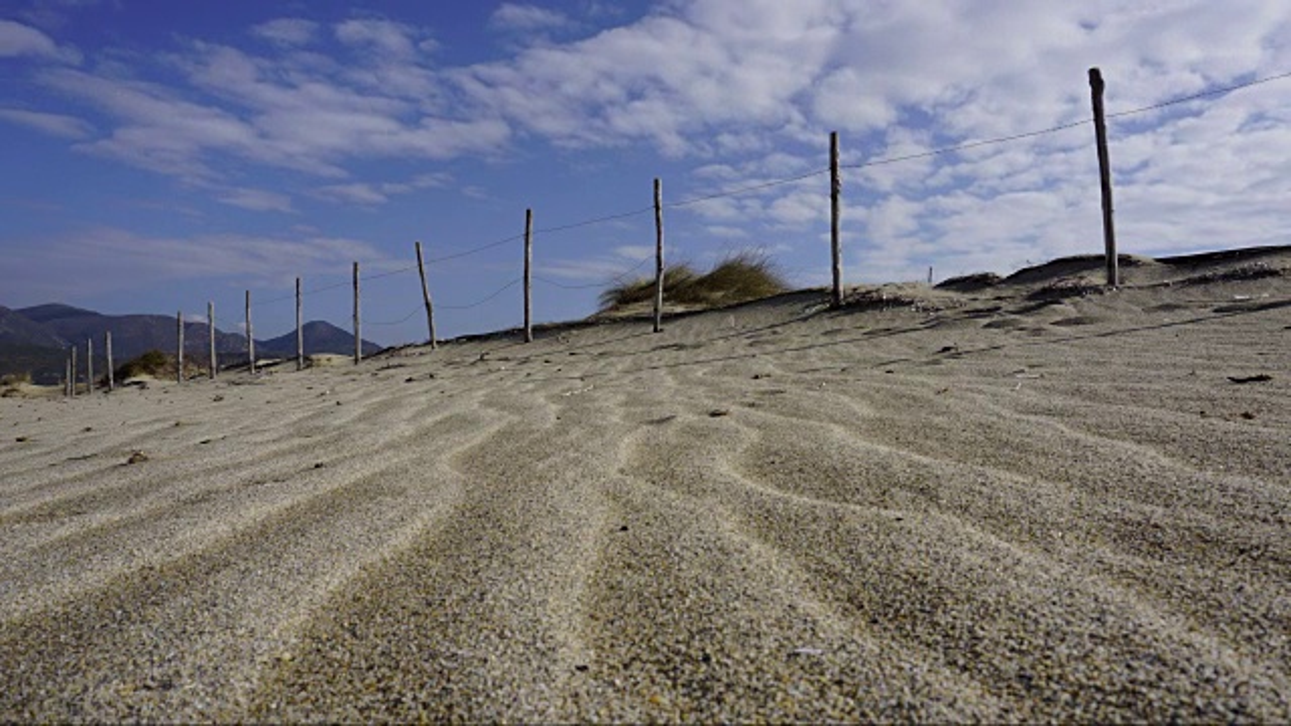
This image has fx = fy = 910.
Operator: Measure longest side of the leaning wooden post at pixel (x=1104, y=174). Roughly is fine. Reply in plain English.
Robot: I make the leaning wooden post at pixel (x=1104, y=174) about 1.1m.
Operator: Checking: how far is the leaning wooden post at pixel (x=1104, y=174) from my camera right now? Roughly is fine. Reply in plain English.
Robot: Maybe 4.6m.
